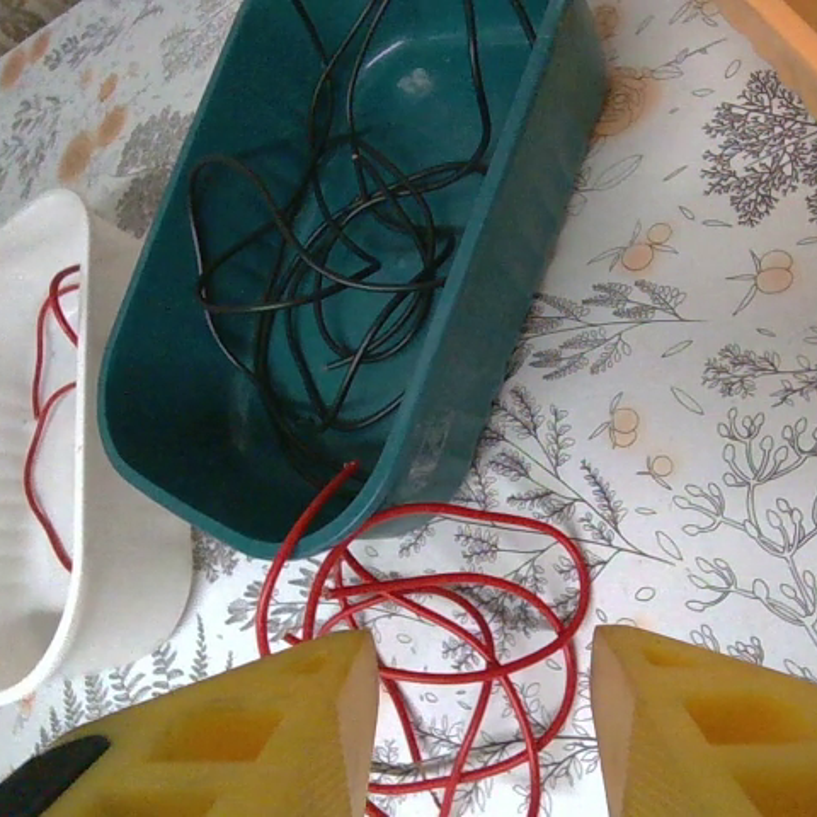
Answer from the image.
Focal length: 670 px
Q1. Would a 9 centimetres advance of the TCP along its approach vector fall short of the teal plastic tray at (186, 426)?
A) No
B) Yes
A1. B

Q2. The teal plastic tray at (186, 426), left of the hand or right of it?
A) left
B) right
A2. A

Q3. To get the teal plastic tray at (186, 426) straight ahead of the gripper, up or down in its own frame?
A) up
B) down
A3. B

